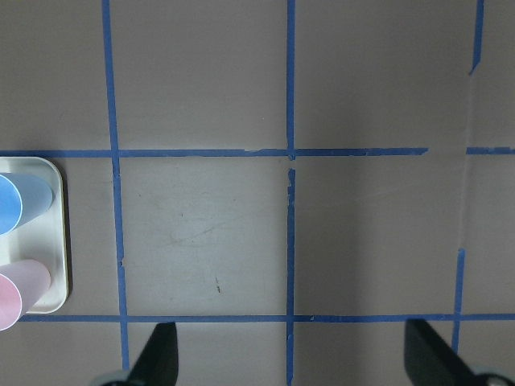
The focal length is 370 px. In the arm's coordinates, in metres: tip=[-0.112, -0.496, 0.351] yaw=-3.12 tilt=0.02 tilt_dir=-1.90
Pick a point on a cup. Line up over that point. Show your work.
Cup: pixel (26, 277)
Spot straight below the gripper: (268, 211)
Error right in the image ≈ -0.311 m
Error up in the image ≈ -0.073 m
Image right, in the arm's axes = (cos(yaw), sin(yaw)) = (cos(-3.12), sin(-3.12)) = (-1.000, -0.022)
Image up, in the arm's axes = (-sin(yaw), cos(yaw)) = (0.022, -1.000)
Move = error right × image right + error up × image up = -0.311 × (-1.000, -0.022) + (-0.073) × (0.022, -1.000) = (0.309, 0.080) m
Goal = tip + move = (-0.112, -0.496) + (0.309, 0.080) = (0.197, -0.416) m
Length of the move = √(0.309² + 0.080²) = 0.319 m
Lined up already (within 0.02 m)? 0.319 ≥ 0.02, so no
